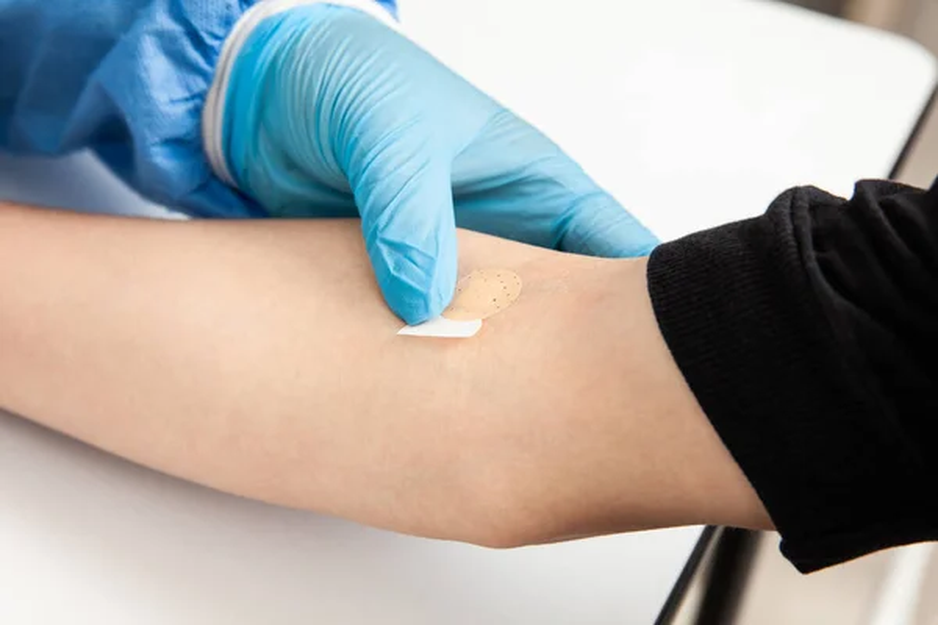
Out of the black sweater cuff at (787, 385) and the adhesive bandage at (472, 305), closest to the camera is the black sweater cuff.
The direct distance between the black sweater cuff at (787, 385) and the white bandage strip at (444, 328) works out to 5 inches.
